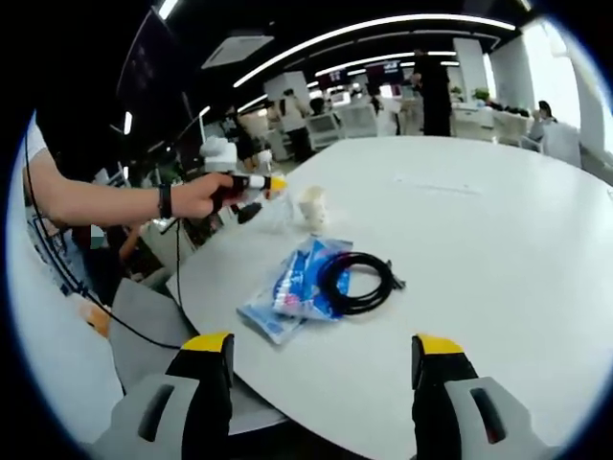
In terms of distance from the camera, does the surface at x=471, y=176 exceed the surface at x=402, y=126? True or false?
false
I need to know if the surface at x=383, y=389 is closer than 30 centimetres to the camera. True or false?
true
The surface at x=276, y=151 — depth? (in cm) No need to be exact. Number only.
383
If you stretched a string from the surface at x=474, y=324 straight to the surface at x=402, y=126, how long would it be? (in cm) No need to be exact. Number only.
351
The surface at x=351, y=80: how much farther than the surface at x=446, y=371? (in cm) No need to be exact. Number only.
259
